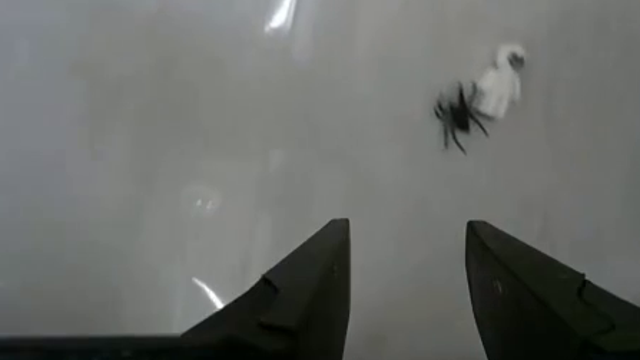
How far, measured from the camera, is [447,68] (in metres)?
0.212

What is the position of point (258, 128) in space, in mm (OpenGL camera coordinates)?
(-26, 22, -199)

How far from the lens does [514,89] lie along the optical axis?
21.9cm

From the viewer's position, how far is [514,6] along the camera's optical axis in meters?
0.212

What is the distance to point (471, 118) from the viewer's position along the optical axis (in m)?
0.222

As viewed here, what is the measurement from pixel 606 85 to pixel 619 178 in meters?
0.059

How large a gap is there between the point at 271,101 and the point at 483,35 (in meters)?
0.105

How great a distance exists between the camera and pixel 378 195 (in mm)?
222

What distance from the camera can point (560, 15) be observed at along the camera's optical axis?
219mm

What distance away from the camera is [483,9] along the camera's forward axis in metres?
0.209

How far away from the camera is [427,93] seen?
0.214 metres

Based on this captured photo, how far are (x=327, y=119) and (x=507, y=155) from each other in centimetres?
10.0

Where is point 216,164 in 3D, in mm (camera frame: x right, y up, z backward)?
(-43, 7, -200)

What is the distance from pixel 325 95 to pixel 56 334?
14.8 centimetres

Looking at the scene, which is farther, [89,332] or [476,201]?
[476,201]

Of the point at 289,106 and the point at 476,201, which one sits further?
the point at 476,201
